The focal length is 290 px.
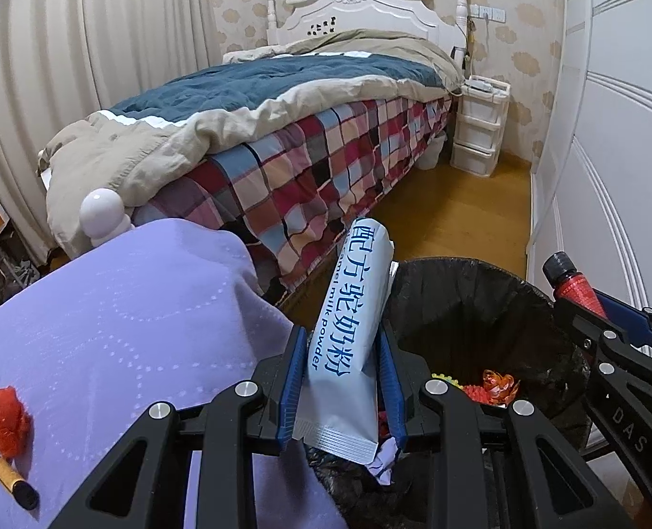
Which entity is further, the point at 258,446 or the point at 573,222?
the point at 573,222

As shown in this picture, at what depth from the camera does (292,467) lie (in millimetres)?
160

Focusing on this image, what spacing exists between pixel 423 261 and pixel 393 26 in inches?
74.98

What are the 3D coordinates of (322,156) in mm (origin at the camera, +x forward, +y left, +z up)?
(609, 9, 236)

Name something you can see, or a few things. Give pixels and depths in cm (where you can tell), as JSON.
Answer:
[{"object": "checked cover", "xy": [312, 178], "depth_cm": 60.3}, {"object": "white wardrobe", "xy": [632, 178]}, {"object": "pale blue milk powder sachet", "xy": [353, 321], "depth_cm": 10.7}, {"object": "crumpled red wrapper", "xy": [5, 422]}, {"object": "black cap", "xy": [25, 496]}, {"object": "black-lined trash bin", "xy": [479, 288], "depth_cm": 28.0}]

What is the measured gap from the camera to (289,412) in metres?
0.076

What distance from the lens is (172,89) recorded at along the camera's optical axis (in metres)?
0.760

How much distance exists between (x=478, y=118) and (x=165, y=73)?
206.3 cm

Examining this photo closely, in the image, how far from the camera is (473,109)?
1280 millimetres

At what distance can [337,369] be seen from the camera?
106 millimetres

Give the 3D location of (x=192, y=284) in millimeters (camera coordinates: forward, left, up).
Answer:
(195, 96, -14)

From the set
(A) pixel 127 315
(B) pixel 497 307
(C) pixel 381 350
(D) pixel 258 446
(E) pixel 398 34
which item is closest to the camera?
(D) pixel 258 446

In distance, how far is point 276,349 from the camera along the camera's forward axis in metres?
0.247

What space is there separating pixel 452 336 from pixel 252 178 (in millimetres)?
382

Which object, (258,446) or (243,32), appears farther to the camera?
(243,32)

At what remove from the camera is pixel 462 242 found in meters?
1.123

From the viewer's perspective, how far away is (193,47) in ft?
5.118

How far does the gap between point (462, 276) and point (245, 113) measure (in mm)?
406
